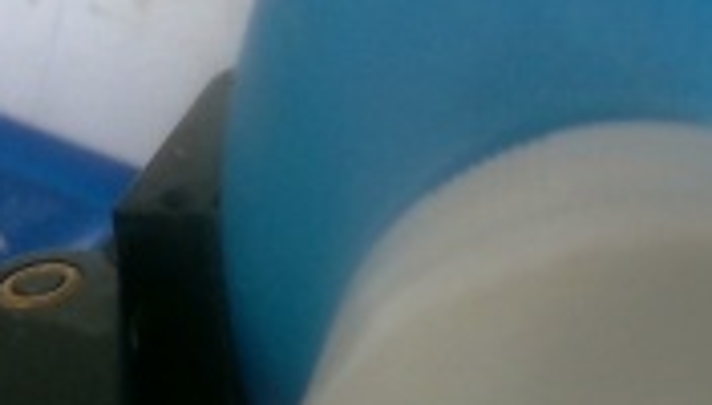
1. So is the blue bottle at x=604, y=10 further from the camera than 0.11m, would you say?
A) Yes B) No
B) No
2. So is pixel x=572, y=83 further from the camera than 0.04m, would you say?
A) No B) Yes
B) Yes
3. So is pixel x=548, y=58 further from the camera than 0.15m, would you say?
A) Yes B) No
B) No
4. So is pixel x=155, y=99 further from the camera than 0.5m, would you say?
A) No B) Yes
A) No
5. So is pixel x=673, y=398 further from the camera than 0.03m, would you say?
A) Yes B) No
A) Yes
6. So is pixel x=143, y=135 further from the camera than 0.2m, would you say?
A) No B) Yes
B) Yes
